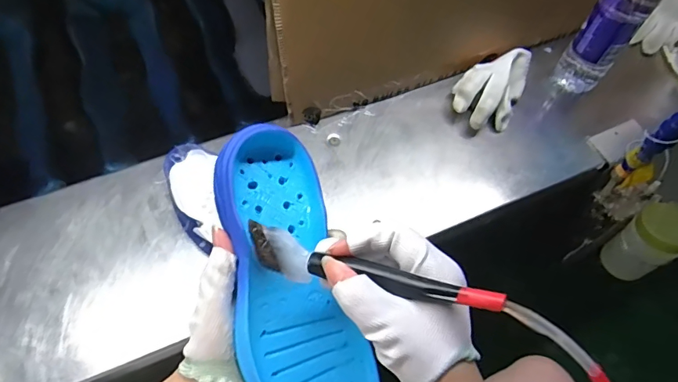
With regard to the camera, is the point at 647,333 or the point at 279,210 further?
the point at 647,333

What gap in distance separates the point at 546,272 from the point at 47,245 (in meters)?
0.72

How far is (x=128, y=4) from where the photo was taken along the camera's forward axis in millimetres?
771

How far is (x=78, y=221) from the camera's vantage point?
1.765 feet

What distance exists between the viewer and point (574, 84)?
0.66 metres

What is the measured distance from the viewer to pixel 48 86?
752 mm

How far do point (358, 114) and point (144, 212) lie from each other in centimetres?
30.5

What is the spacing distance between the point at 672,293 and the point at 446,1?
3.142 feet

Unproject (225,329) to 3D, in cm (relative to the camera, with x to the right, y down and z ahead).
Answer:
(-7.8, 9.5, 31.0)

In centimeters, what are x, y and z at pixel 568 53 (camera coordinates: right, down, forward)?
(32.3, -19.4, 64.1)

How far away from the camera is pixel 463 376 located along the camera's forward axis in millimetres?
266

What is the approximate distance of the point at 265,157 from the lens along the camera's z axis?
1.143 feet

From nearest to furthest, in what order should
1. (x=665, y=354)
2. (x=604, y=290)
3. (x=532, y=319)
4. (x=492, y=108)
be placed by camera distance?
1. (x=532, y=319)
2. (x=492, y=108)
3. (x=665, y=354)
4. (x=604, y=290)

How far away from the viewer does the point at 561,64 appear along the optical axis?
656 mm

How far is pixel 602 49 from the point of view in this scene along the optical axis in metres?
0.59

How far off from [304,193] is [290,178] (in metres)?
0.02

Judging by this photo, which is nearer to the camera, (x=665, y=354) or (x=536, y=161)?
(x=536, y=161)

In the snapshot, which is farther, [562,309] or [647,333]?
[562,309]

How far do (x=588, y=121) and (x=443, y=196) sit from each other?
26.3cm

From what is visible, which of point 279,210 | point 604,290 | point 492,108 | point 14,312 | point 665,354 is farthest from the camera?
point 604,290

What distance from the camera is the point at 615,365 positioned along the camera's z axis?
1.18 m

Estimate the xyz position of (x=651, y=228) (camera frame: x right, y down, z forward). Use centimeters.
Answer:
(40.9, 5.0, 59.4)

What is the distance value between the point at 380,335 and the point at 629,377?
3.857 ft
